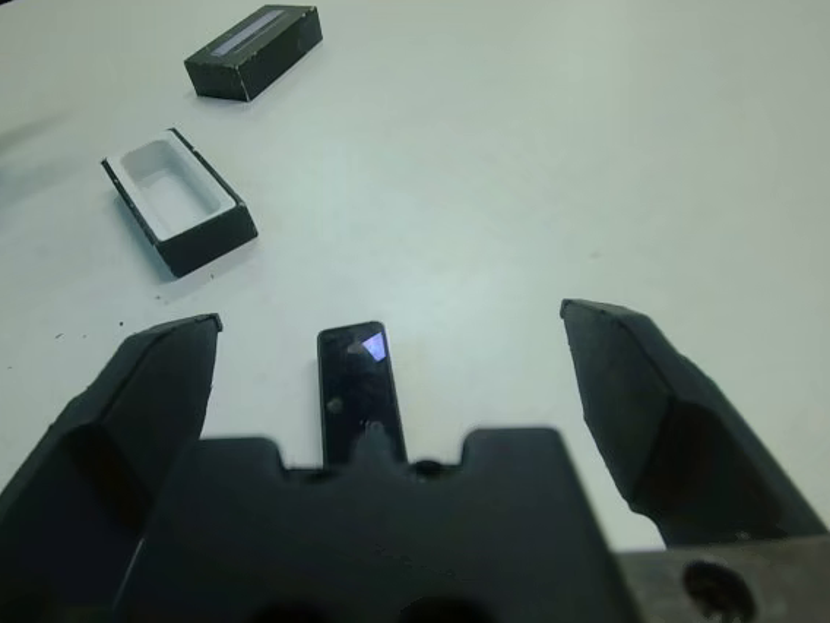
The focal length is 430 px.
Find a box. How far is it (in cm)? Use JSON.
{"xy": [234, 68], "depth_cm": 31.0}
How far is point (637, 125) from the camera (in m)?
0.262
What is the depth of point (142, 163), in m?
0.270
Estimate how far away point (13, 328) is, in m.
0.217
